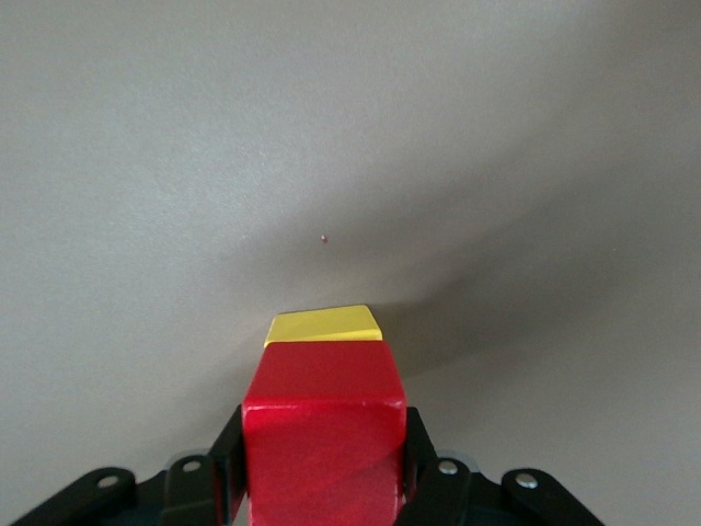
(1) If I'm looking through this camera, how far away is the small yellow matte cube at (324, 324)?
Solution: 0.201 m
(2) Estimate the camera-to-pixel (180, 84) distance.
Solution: 0.204 m
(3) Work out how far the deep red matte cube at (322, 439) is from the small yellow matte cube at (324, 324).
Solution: 0.072 m
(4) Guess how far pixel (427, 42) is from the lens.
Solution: 0.212 m
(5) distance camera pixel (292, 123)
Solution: 0.212 m
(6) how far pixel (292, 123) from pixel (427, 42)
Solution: 0.079 m
